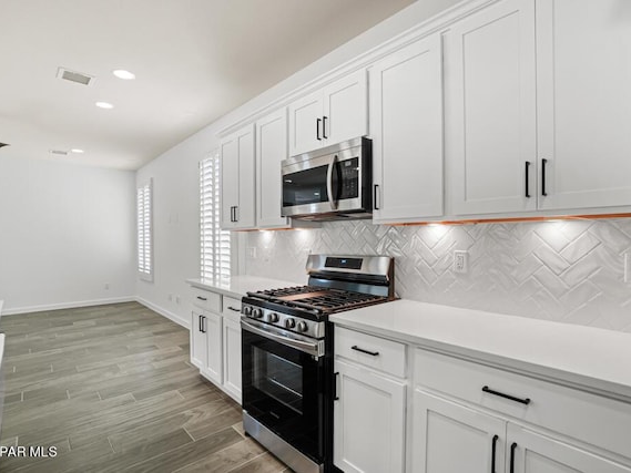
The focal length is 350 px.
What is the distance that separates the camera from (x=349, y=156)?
2153mm

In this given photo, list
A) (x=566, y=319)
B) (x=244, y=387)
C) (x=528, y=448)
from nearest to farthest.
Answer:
1. (x=528, y=448)
2. (x=566, y=319)
3. (x=244, y=387)

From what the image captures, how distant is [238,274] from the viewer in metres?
3.98

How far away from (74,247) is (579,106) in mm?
7970

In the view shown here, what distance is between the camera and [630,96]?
3.86 feet

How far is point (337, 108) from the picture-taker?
91.0 inches

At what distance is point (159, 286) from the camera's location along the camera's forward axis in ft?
20.6

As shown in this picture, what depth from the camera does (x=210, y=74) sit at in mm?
3141

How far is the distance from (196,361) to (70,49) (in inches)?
111

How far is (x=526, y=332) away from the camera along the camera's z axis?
57.5 inches

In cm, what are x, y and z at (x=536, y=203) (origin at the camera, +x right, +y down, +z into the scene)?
(93, -14, 142)

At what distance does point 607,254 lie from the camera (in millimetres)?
1463

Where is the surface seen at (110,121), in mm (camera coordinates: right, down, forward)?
(-2506, -1413, 4370)

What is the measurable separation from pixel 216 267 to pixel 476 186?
11.5 feet

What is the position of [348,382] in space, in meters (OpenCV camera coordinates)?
(0.17, 0.76, 1.79)

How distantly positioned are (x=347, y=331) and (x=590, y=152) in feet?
4.27

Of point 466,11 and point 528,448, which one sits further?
point 466,11

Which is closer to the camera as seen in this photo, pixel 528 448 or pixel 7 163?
pixel 528 448

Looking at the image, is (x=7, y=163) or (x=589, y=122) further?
(x=7, y=163)

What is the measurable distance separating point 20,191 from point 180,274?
11.6 feet

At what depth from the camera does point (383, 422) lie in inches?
64.1

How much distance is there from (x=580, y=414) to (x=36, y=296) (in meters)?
8.07

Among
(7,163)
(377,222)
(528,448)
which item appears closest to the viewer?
(528,448)
